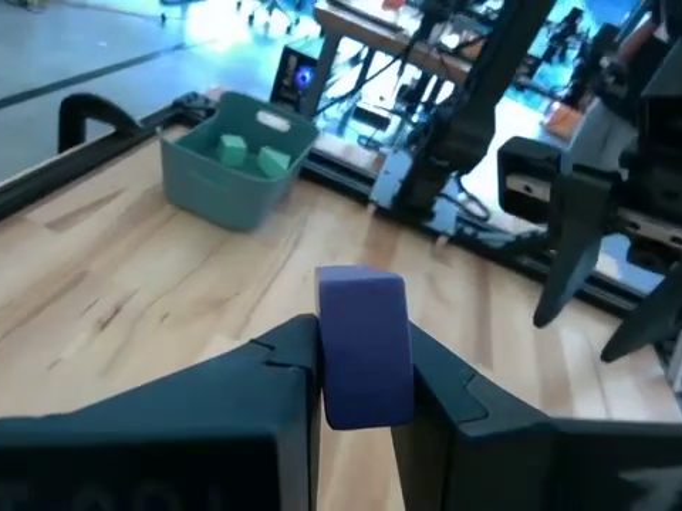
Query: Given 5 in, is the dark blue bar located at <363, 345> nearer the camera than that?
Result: yes
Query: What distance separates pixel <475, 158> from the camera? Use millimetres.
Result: approximately 605 mm
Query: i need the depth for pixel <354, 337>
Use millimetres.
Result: approximately 78 mm
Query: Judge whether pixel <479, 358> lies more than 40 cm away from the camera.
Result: yes
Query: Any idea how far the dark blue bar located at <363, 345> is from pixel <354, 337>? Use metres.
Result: approximately 0.002 m
